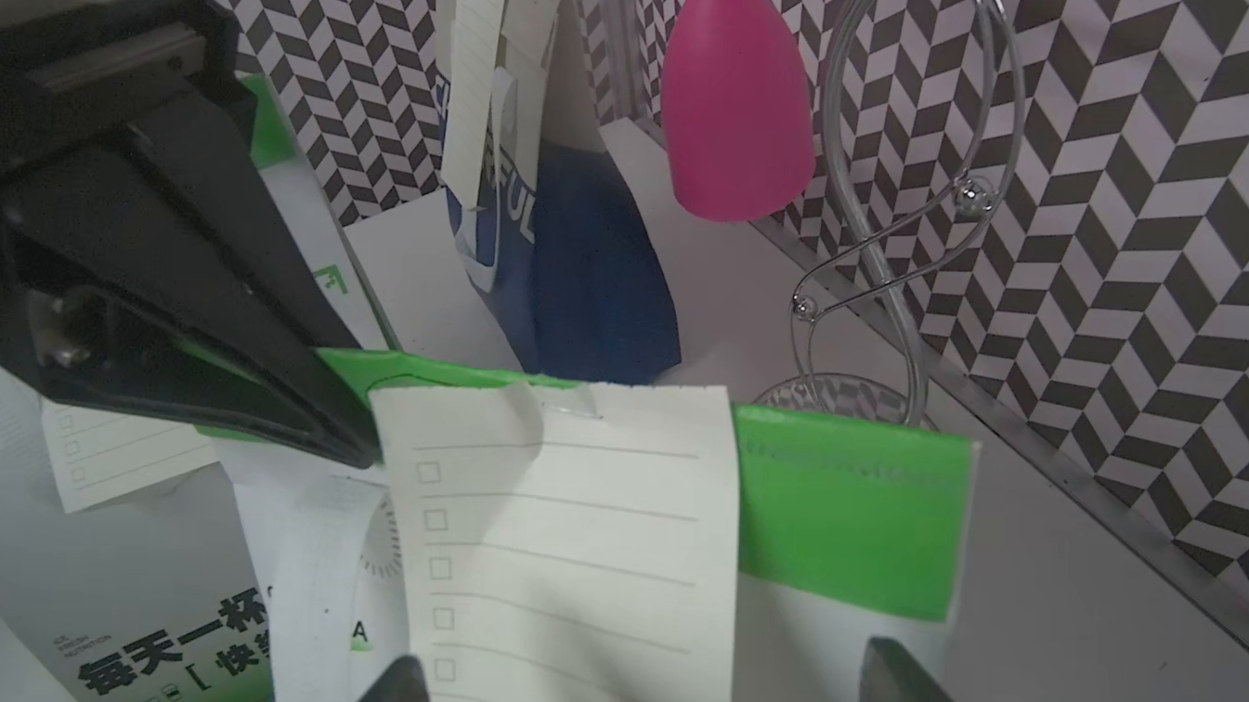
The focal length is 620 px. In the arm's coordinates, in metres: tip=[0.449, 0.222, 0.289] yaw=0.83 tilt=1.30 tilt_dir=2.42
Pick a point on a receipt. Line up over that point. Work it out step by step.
Receipt: pixel (565, 591)
Going straight down, the gripper lands: below the picture
Offset right in the picture ≈ -0.010 m
Offset up in the picture ≈ 0.019 m
Picture right, in the arm's axes = (cos(yaw), sin(yaw)) = (cos(0.83), sin(0.83)) = (0.675, 0.738)
Picture up, in the arm's axes = (-sin(yaw), cos(yaw)) = (-0.738, 0.675)
Move = offset right * picture right + offset up * picture up = -0.010 * (0.675, 0.738) + 0.019 * (-0.738, 0.675) = (-0.021, 0.005) m
Goal = tip + move = (0.449, 0.222) + (-0.021, 0.005) = (0.428, 0.227) m
Length of the move = sqrt((-0.021)^2 + 0.005^2) = 0.022 m
Lined up before moving (within 0.02 m)? 0.022 >= 0.02, so no
